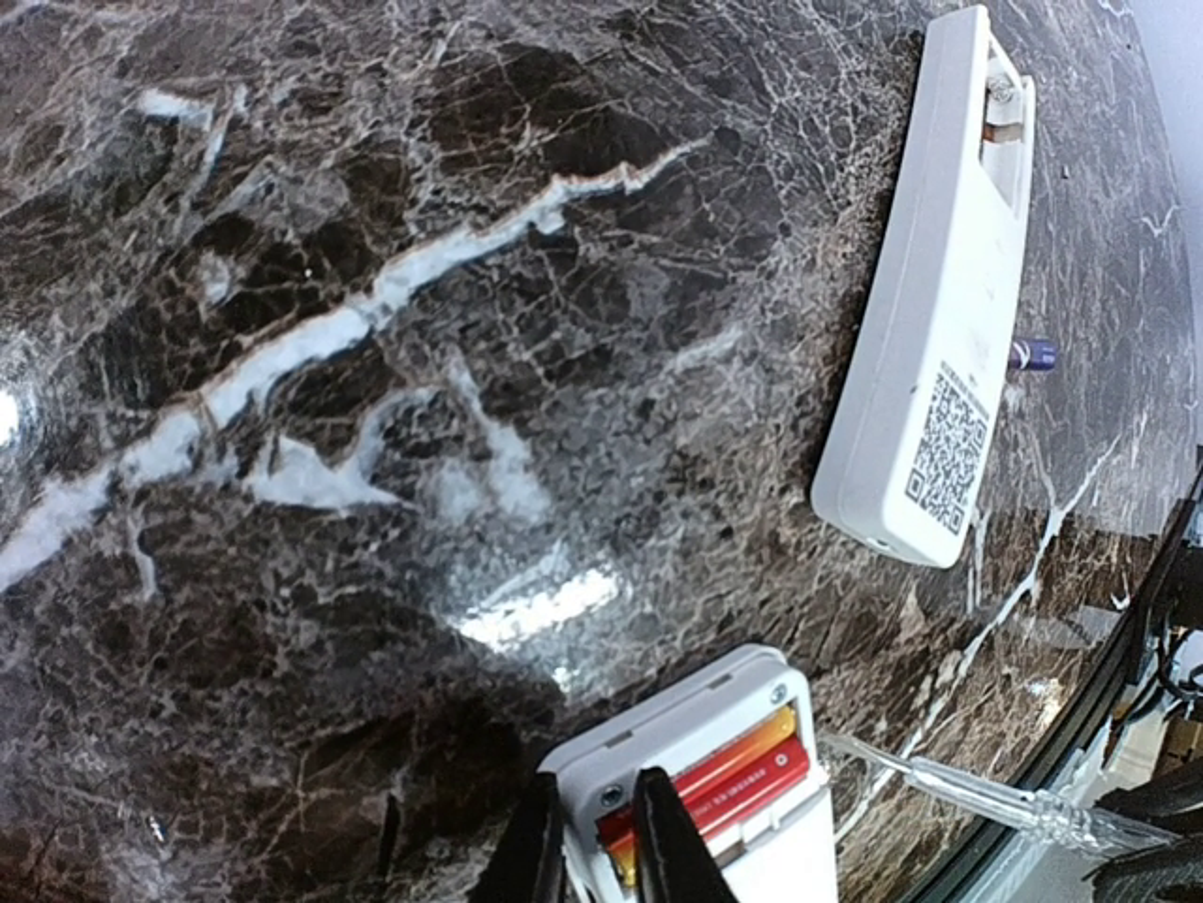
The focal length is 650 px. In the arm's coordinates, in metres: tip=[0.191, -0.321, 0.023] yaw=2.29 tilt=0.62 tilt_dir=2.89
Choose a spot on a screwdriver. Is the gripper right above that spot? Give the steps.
Screwdriver: pixel (1042, 817)
Going straight down, the gripper lands at: (600, 796)
Gap right in the picture ≈ 0.082 m
Gap up in the picture ≈ -0.024 m
Picture right, in the arm's axes = (cos(yaw), sin(yaw)) = (cos(2.29), sin(2.29)) = (-0.659, 0.752)
Picture up, in the arm's axes = (-sin(yaw), cos(yaw)) = (-0.752, -0.659)
Move = gap right × picture right + gap up × picture up = 0.082 × (-0.659, 0.752) + (-0.024) × (-0.752, -0.659) = (-0.036, 0.077) m
Goal = tip + move = (0.191, -0.321) + (-0.036, 0.077) = (0.155, -0.244) m
Distance to move = √((-0.036)² + 0.077²) = 0.085 m
Lined up (within 0.02 m)? 0.085 ≥ 0.02, so no
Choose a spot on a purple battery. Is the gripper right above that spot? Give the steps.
Purple battery: pixel (1029, 352)
Going straight down, the gripper lands at: (600, 796)
Gap right in the picture ≈ 0.145 m
Gap up in the picture ≈ 0.075 m
Picture right, in the arm's axes = (cos(yaw), sin(yaw)) = (cos(2.29), sin(2.29)) = (-0.659, 0.752)
Picture up, in the arm's axes = (-sin(yaw), cos(yaw)) = (-0.752, -0.659)
Move = gap right × picture right + gap up × picture up = 0.145 × (-0.659, 0.752) + 0.075 × (-0.752, -0.659) = (-0.152, 0.060) m
Goal = tip + move = (0.191, -0.321) + (-0.152, 0.060) = (0.039, -0.261) m
Distance to move = √((-0.152)² + 0.060²) = 0.163 m
Lined up (within 0.02 m)? 0.163 ≥ 0.02, so no
